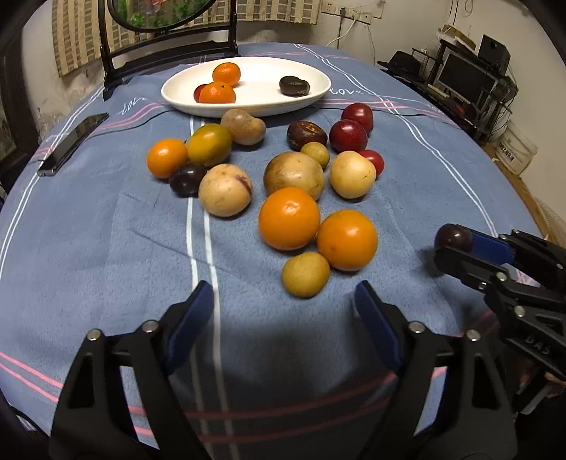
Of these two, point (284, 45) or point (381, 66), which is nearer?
point (284, 45)

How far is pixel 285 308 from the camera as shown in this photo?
0.12 metres

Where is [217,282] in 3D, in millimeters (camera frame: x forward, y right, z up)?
(125, -40, -35)

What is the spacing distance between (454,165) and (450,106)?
0.88m

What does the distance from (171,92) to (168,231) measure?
236 mm

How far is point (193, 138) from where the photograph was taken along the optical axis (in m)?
0.16

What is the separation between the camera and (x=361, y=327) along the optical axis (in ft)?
0.37

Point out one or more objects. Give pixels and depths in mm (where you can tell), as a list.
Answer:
- black phone [72, 143]
- small yellow fruit [305, 274]: 113 mm
- white plate [311, 94]
- dark fruit [294, 85]: 261 mm

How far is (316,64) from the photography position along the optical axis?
1.334ft

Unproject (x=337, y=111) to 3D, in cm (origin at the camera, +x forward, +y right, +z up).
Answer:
(26.9, 7.6, 15.8)

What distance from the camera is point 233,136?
0.606 ft

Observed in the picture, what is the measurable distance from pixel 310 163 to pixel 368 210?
0.06m

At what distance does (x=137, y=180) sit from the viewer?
0.545ft

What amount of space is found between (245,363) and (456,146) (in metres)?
0.42

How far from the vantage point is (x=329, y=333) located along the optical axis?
0.11 meters

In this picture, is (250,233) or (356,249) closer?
(356,249)

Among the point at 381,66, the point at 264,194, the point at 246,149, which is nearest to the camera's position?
the point at 264,194

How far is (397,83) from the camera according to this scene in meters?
0.42
